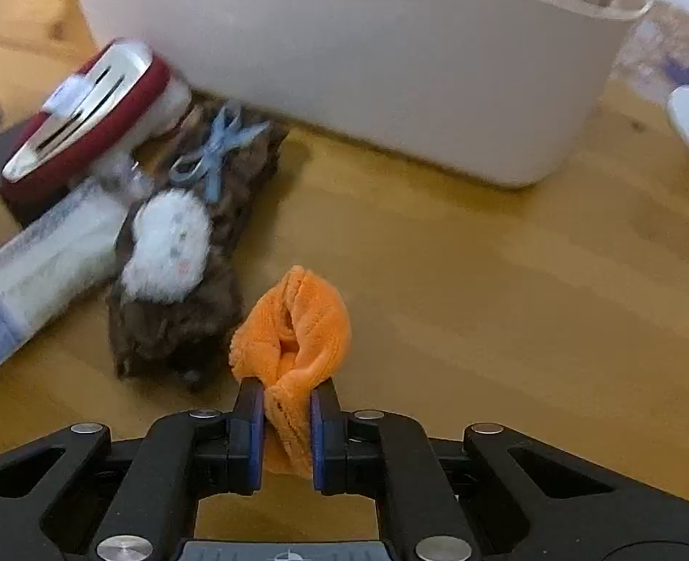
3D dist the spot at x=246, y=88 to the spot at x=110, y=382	14.6cm
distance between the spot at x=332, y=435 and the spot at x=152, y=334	8.2cm
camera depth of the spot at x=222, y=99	20.2cm
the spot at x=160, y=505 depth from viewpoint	6.1cm
